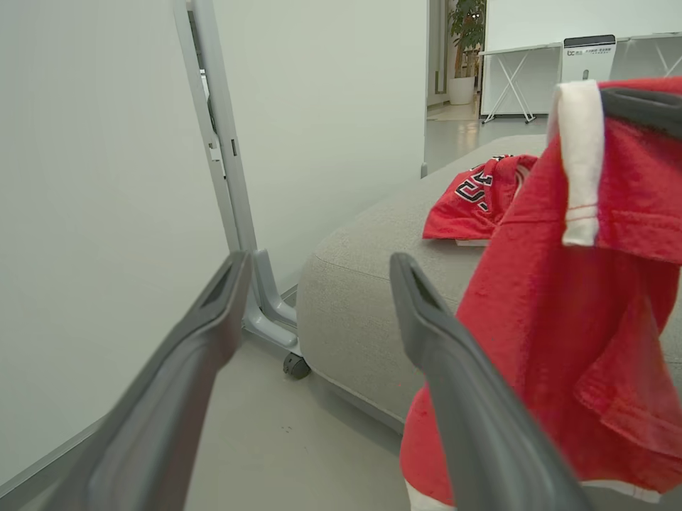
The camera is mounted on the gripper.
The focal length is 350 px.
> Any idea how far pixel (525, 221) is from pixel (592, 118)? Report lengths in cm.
5.0
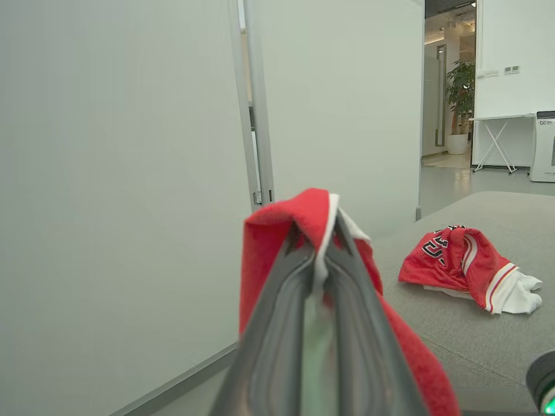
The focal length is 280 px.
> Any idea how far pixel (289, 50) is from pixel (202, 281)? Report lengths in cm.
67.6
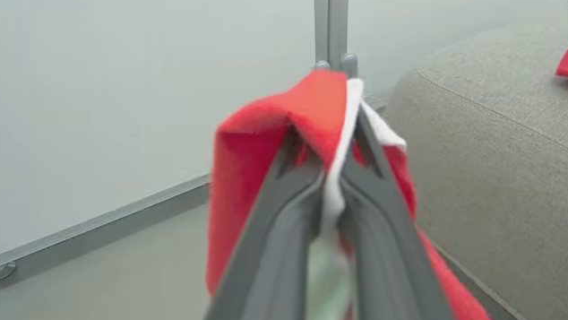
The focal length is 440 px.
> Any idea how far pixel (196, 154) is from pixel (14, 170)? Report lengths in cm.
26.6
